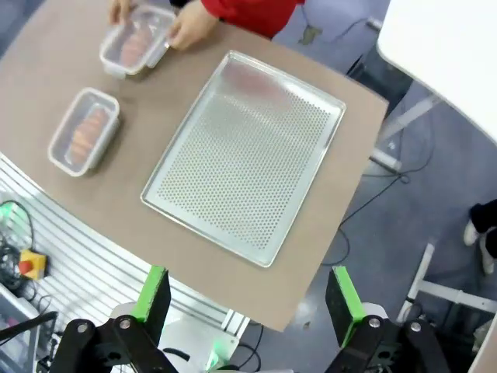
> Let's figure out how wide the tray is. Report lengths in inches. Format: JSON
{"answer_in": 12.2}
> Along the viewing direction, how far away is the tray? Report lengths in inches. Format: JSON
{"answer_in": 23.5}
